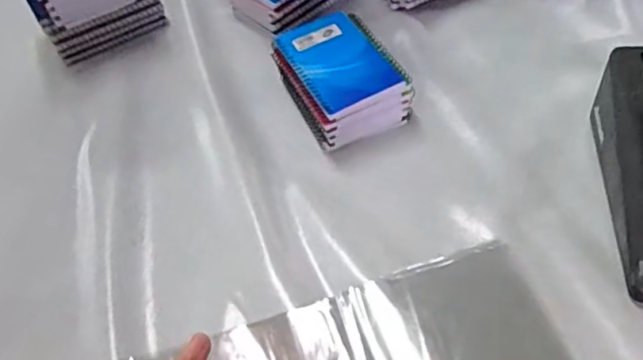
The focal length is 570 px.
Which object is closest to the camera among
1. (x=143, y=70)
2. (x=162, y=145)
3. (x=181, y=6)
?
(x=162, y=145)

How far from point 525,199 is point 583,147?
8.7cm

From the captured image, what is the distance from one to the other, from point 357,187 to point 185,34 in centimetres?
32.6

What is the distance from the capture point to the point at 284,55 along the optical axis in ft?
1.920

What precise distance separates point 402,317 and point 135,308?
0.696 feet

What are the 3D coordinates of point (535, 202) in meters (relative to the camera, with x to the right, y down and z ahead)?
(0.189, 0.020, 0.492)

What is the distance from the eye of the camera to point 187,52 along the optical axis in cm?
68.4

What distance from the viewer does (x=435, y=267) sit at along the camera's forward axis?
1.522 feet

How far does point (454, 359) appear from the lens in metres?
0.421

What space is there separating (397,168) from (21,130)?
521 mm

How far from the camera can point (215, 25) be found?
0.715 metres

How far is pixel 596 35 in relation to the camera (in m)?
0.630

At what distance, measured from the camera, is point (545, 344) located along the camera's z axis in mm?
418

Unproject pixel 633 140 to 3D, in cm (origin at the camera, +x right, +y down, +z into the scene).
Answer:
(24.9, -3.2, 43.7)

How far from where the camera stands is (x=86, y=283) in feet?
1.688

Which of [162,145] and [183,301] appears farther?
[162,145]

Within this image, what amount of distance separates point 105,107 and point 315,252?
0.310 metres

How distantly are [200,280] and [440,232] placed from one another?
0.204 m

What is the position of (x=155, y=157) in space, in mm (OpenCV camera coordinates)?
(-161, -22, 580)

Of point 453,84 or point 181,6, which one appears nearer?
point 453,84

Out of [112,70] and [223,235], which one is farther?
[112,70]

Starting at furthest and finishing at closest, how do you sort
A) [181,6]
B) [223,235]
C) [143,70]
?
1. [181,6]
2. [143,70]
3. [223,235]

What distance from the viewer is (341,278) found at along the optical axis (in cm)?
47.0
